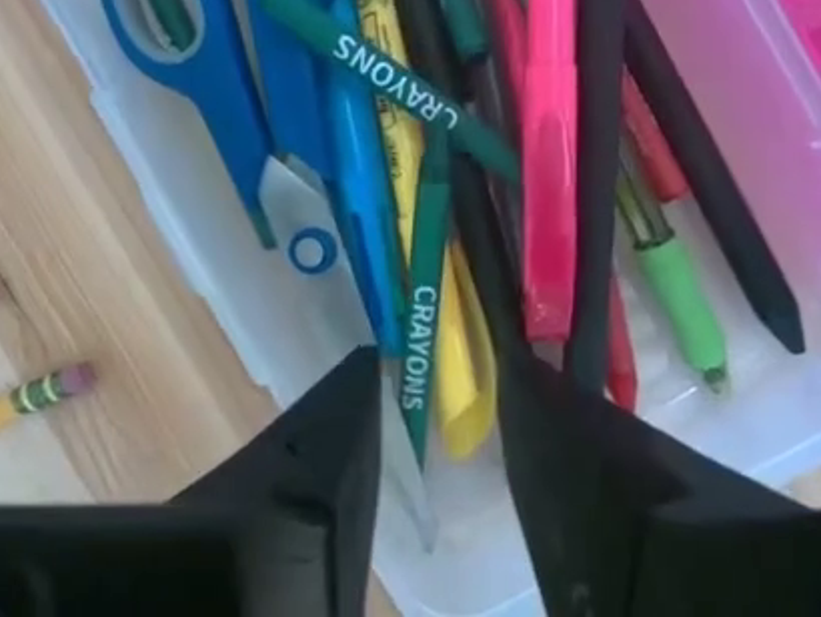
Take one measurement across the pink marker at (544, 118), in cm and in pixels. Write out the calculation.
Real size ≈ 1.1 cm
Edges: (523, 118), (575, 118)
Size in the image = 575 − 523 = 52 px
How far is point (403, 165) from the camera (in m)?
0.158
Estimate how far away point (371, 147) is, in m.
0.156
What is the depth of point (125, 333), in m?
0.177
